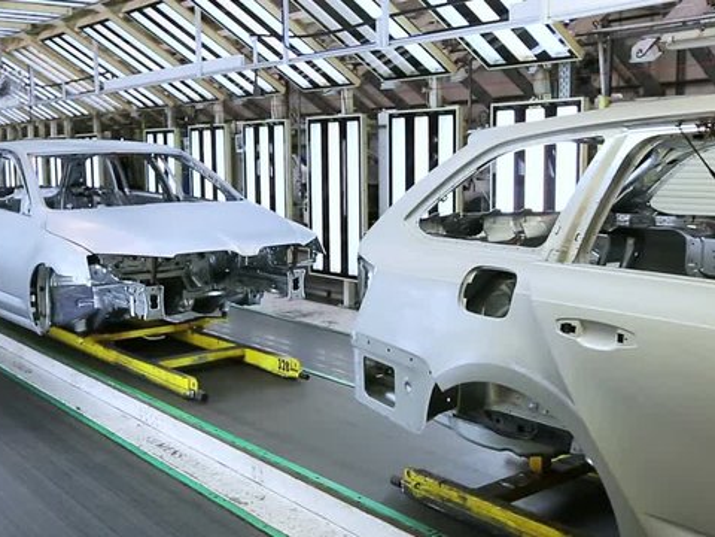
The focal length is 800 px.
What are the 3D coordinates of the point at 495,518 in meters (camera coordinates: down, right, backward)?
(0.91, 0.50, -2.97)

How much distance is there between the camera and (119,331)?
579cm

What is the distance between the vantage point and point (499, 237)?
10.4 ft

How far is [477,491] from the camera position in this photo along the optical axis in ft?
10.3

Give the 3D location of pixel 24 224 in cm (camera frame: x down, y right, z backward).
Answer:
(-30, -224, -530)

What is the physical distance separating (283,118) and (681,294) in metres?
7.13

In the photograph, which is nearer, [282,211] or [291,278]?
[291,278]

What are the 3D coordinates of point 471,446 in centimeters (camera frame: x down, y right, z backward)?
(88, 56, -401)

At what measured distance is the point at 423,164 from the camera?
7.16 meters

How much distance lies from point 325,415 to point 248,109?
6.24m

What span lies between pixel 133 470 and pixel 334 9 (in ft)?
15.0

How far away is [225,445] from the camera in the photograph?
3729 millimetres

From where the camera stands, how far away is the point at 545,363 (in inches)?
90.4

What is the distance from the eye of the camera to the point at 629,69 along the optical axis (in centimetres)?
623

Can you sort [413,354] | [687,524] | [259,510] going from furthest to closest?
[259,510], [413,354], [687,524]

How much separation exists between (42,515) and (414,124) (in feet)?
16.1

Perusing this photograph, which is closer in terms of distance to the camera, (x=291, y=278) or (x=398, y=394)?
(x=398, y=394)

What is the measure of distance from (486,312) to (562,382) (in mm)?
428

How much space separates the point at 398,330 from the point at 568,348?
76cm

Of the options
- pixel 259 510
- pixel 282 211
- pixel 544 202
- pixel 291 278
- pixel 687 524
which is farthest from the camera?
pixel 282 211

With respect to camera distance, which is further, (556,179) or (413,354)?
(556,179)

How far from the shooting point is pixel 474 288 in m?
2.62

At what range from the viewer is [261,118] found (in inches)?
383
